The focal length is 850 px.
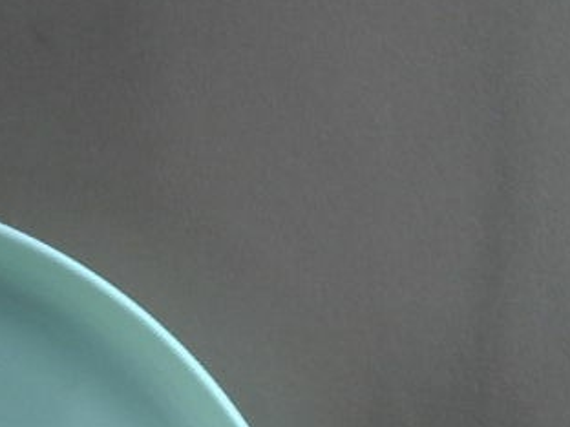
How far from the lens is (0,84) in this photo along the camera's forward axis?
176 mm

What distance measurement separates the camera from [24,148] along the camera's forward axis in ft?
0.578

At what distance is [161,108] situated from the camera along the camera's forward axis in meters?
0.175

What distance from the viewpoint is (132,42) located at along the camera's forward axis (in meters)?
0.175

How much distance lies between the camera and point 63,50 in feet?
0.576

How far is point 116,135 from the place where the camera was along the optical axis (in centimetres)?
17.5

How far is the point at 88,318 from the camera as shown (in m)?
0.167

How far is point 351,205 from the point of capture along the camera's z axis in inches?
6.75

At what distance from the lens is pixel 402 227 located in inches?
6.70
